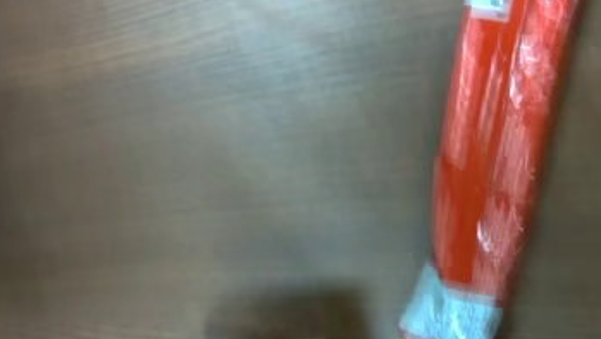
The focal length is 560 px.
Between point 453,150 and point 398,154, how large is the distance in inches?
1.00

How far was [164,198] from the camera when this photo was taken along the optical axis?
9.81 inches

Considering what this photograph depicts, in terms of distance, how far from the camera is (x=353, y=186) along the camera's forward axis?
0.647 ft

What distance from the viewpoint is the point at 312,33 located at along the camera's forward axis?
0.644 feet

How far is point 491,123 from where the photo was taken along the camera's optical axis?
15.7 cm

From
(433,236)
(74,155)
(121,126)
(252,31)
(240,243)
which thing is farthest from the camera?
(74,155)

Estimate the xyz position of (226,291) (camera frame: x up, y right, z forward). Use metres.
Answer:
(-0.051, -0.030, 0.239)

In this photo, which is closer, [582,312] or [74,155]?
[582,312]

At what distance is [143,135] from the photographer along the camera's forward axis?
0.250 m

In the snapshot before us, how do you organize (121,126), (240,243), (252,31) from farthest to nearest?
1. (121,126)
2. (240,243)
3. (252,31)

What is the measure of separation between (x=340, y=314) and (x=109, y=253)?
123 millimetres

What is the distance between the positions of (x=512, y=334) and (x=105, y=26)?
0.203 meters

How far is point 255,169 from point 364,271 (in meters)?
0.057

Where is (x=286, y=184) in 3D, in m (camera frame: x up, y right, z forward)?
(-0.006, -0.004, 0.213)

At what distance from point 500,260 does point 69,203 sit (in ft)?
0.684

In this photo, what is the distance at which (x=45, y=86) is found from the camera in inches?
10.98

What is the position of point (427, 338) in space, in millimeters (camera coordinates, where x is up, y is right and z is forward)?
(-56, 42, 178)

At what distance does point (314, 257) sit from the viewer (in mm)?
212

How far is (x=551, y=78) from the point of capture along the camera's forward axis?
15.0cm

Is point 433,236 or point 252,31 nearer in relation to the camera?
point 433,236

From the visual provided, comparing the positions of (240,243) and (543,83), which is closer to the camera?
(543,83)

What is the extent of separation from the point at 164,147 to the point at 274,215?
2.32 inches

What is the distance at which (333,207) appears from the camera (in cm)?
20.3
